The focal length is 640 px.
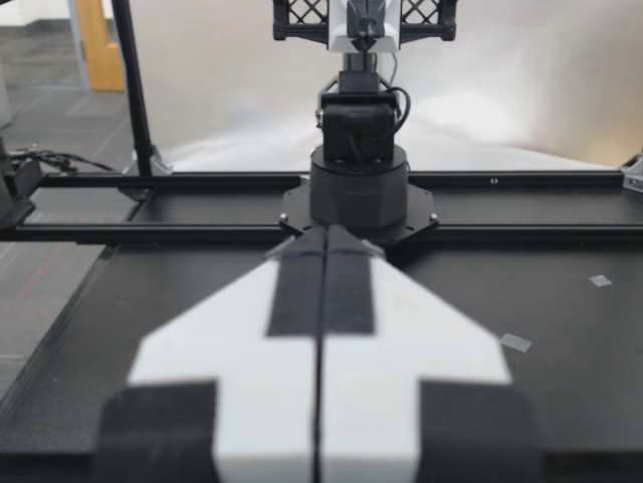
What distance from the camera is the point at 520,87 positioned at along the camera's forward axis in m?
1.02

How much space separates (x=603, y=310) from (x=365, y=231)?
0.28 m

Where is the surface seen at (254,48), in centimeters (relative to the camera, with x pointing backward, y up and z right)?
(-99.0, 31.2, -9.9)

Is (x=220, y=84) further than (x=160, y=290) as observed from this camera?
Yes

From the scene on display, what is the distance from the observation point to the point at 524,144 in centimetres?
106.2

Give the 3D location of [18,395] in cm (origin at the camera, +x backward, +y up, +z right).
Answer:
(-58.9, -13.4, -27.6)

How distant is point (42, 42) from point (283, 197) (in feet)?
15.10

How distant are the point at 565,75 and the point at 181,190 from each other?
24.74 inches

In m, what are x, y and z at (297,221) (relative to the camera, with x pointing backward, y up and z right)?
(-0.826, 0.037, -0.027)

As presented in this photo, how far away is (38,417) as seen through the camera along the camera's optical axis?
0.56 metres

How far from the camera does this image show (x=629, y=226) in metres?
0.81

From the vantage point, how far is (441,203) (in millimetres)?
925

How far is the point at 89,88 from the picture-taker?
4.16m

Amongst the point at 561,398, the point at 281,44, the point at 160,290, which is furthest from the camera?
the point at 281,44

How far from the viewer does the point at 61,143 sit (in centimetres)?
331.0

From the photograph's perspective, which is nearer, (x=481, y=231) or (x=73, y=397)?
(x=73, y=397)

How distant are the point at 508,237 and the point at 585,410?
12.04 inches

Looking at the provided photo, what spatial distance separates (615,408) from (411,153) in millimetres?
602

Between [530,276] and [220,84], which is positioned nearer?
[530,276]

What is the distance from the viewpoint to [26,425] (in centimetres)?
55.5

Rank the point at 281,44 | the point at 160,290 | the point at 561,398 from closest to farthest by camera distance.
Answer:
the point at 561,398 → the point at 160,290 → the point at 281,44

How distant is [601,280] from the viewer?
2.420ft

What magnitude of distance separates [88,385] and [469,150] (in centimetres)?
72.3
